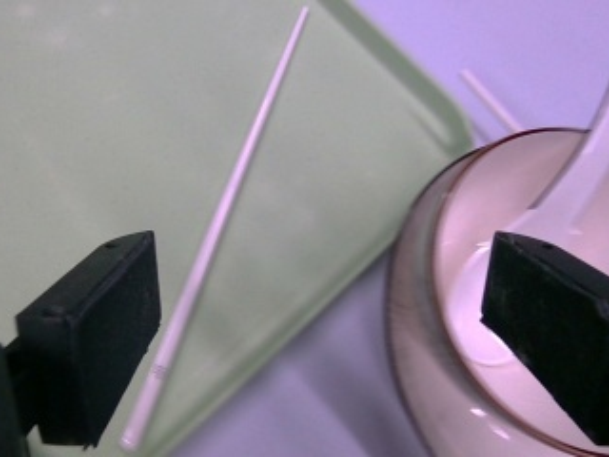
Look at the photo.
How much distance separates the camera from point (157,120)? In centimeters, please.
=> That's 21.3 centimeters.
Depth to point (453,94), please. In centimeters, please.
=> 24.8 centimeters.
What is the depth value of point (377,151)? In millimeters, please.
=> About 225 millimeters from the camera.
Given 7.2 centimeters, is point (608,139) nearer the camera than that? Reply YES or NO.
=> NO
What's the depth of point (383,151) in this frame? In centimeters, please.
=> That's 22.6 centimeters.
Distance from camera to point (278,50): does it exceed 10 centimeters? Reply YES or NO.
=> YES
